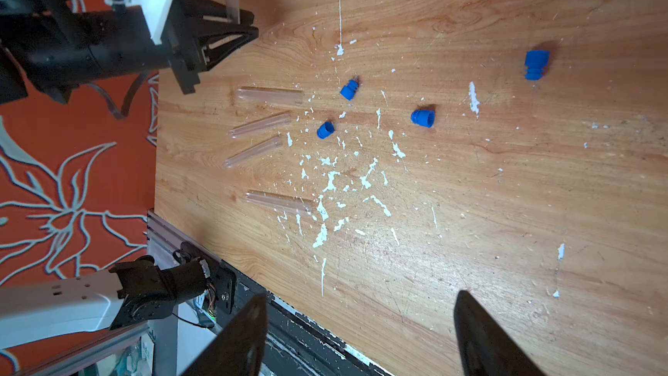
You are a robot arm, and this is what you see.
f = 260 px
[request] If you had to nudge the blue stopper at (538, 56) out of the gripper's reach, which direction, right or left, in the camera frame would you nudge it?
[reply] right
[request] When the test tube at (268, 145) and the blue stopper at (538, 56) are slid together sideways, which edge of the blue stopper at (538, 56) makes contact, left or right?
[reply] left
[request] If the camera's view of one object were obstructed by the other after lining them up, which would be getting obstructed, the test tube at (268, 145) or the blue stopper at (538, 56)?
[reply] the test tube
[request] If the gripper moved left, as seen from its wrist camera, would that carry it toward the test tube at (268, 145)?
[reply] yes
[request] Ranking the objects by how close they appear to the image's bottom edge, closest first, does the blue stopper at (538, 56) rank above the test tube at (268, 145)?
[reply] no
